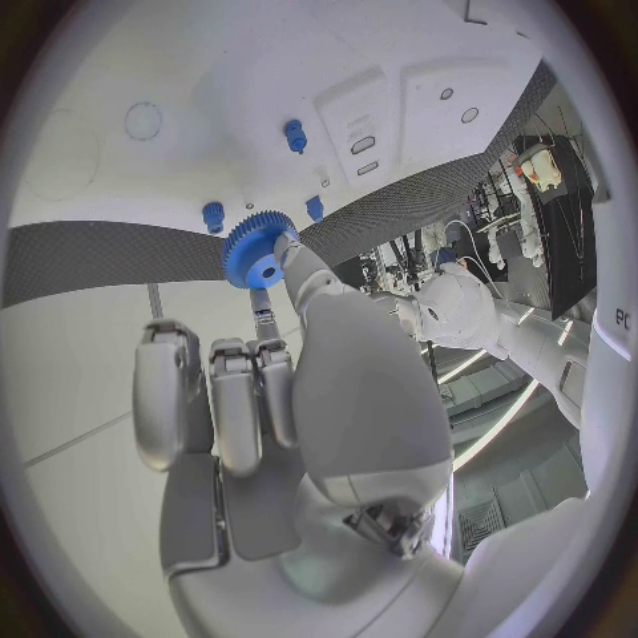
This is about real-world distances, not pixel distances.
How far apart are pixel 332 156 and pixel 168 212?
6.49 inches

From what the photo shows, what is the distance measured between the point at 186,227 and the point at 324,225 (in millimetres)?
228

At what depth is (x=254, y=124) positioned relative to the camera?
0.093 m

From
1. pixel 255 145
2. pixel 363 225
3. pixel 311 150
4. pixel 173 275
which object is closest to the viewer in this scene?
pixel 255 145

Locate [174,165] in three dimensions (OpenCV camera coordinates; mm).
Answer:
(-101, -90, 90)

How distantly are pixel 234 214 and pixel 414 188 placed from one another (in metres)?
0.290

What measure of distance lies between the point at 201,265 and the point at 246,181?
179mm

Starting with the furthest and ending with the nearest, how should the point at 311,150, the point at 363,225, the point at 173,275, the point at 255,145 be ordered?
the point at 363,225, the point at 173,275, the point at 311,150, the point at 255,145

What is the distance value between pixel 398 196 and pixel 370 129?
192 millimetres

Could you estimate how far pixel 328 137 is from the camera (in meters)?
0.126

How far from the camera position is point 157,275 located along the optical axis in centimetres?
21.9

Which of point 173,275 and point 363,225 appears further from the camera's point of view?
point 363,225

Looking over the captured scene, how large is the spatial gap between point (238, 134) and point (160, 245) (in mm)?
152

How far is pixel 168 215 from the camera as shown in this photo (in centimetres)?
13.0

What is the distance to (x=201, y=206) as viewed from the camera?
0.145m

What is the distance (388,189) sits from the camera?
245 millimetres

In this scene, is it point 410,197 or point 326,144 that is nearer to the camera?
point 326,144

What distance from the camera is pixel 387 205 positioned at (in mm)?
303

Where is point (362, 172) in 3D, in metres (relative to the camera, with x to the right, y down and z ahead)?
(0.056, -0.134, 0.175)

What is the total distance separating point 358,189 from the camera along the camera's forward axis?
0.716 ft

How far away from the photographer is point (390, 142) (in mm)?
137

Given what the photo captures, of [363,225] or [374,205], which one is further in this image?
[363,225]

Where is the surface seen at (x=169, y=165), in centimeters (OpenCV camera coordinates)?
(-10.3, -8.9, 8.7)
